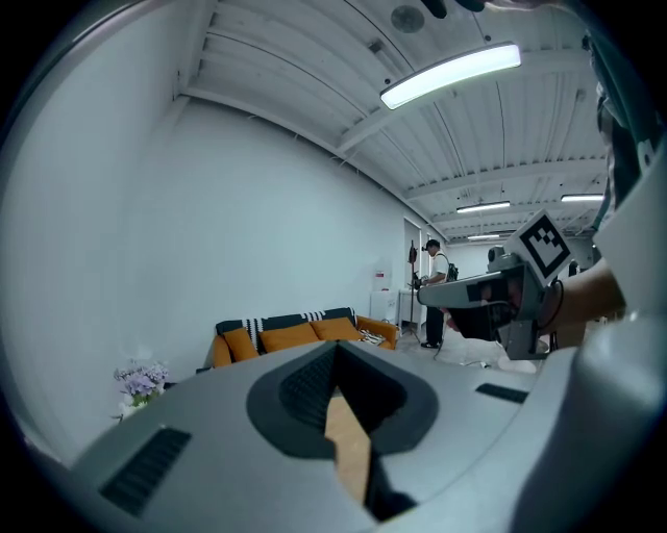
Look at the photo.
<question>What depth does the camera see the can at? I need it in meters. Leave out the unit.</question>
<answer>Not visible</answer>
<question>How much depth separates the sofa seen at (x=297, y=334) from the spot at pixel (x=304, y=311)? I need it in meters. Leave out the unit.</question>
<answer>0.32</answer>
